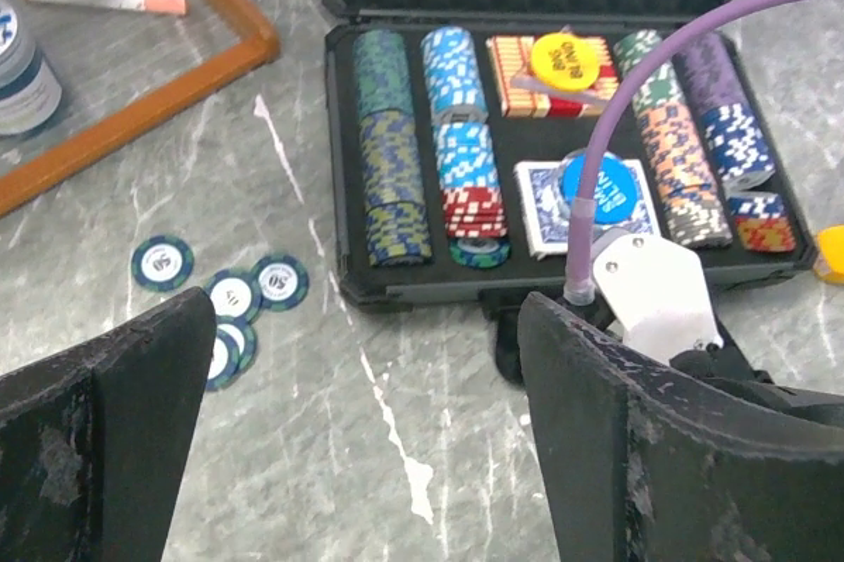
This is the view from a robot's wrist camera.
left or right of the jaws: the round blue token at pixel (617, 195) right
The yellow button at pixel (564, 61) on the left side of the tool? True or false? false
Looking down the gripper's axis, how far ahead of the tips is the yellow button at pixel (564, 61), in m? 0.282
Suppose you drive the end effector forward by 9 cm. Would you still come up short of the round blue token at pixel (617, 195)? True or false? true
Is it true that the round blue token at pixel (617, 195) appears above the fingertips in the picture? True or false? true
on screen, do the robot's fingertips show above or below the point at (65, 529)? above
